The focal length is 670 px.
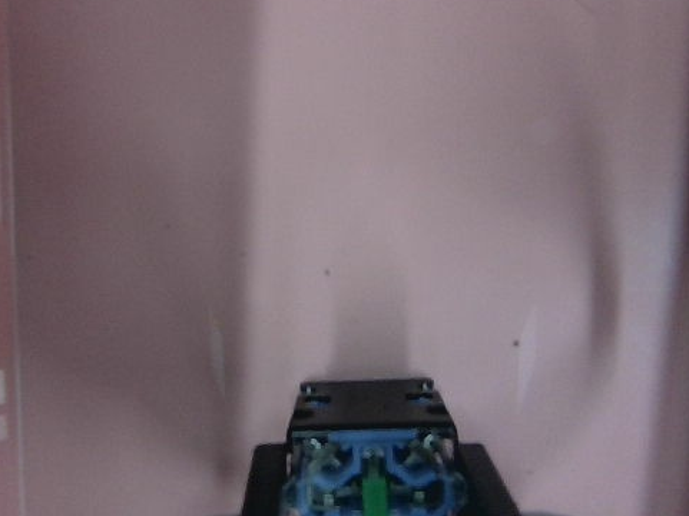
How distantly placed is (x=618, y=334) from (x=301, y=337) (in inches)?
2.93

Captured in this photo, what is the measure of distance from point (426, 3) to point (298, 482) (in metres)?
0.11

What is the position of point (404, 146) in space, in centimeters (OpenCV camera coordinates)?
(1.4, -2.5, 15.2)

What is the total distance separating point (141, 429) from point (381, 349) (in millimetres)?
62

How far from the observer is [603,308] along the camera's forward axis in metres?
0.16

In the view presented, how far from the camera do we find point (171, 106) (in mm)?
150

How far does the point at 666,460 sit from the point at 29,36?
0.590 ft

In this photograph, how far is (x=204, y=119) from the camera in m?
0.15

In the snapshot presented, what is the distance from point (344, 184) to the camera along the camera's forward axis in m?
0.15

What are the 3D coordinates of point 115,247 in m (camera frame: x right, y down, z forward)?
(-0.054, -0.003, 0.155)

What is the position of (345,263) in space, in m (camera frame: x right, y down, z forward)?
(0.000, 0.001, 0.156)

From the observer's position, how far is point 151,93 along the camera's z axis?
0.490 feet

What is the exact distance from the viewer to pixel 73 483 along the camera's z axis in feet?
0.54

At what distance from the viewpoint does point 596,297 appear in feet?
0.52

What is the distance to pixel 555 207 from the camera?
0.15 m

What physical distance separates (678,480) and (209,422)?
0.11 meters

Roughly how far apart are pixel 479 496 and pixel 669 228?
75 mm

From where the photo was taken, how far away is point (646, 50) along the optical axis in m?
0.15
